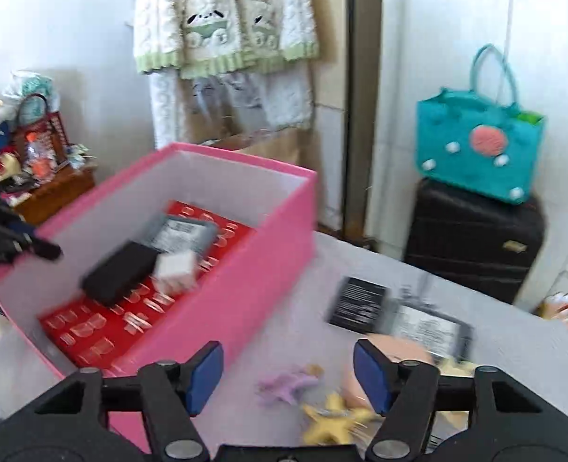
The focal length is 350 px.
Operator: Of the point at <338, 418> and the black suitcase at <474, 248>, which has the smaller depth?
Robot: point at <338, 418>
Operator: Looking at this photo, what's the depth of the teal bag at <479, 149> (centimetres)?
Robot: 69.9
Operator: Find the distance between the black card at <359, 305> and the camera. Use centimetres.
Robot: 35.2
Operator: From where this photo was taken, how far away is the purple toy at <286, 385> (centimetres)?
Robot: 28.3
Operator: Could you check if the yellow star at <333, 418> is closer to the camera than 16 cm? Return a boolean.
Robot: False
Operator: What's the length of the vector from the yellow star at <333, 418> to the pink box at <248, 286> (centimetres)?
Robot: 12.9
